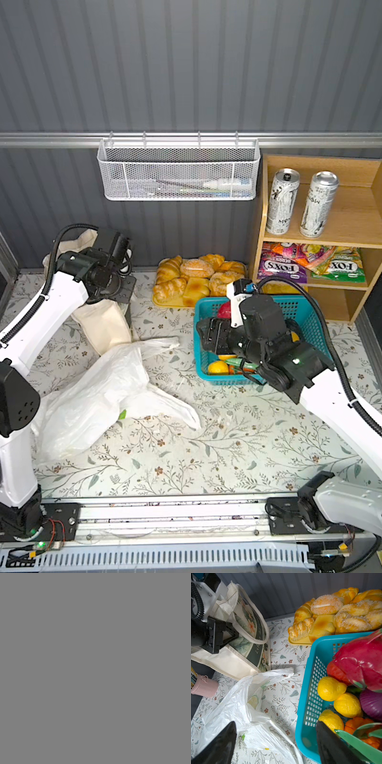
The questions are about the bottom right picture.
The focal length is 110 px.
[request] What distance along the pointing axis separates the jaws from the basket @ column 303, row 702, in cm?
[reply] 12.2 centimetres
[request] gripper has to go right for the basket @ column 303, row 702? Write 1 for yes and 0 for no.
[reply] 1
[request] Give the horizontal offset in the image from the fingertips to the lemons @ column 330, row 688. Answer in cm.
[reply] right: 12.8 centimetres
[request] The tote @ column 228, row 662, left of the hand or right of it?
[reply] left
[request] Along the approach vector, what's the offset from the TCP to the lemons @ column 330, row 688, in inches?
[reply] 5.4 inches
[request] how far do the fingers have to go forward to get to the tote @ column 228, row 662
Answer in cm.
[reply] 23.5 centimetres
